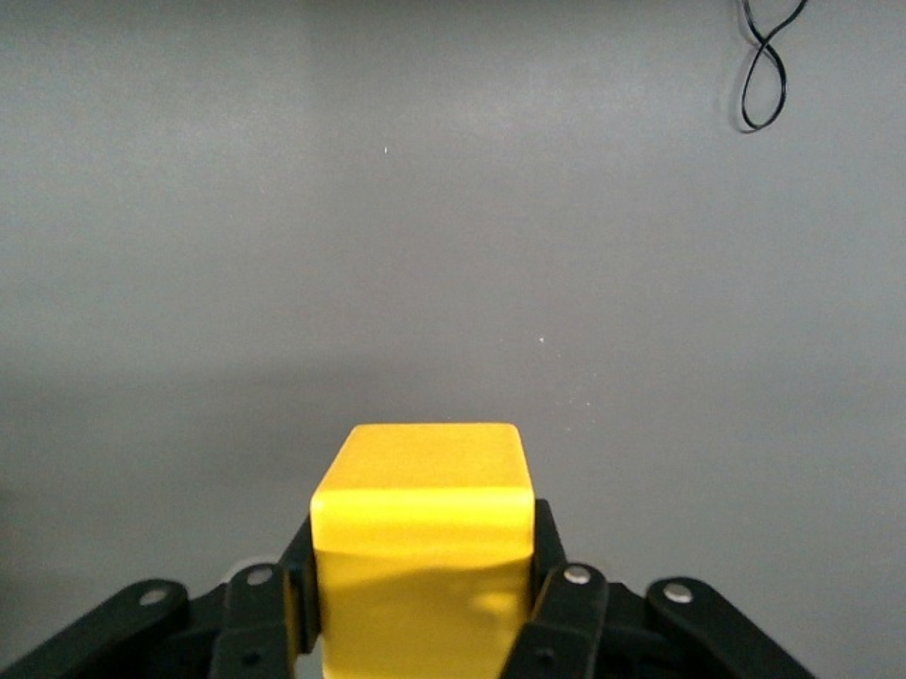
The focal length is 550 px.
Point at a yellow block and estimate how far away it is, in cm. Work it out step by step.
Pixel: (422, 508)
Edges: (316, 550), (531, 550)
Size in the image = 531 - 316 = 215 px
Physical size: about 4.6 cm
Distance = focal length * physical size / size in the image = 550 * 4.6 / 215 = 11.8 cm
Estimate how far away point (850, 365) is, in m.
0.567
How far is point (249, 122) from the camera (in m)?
0.495
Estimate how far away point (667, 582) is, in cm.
11.1
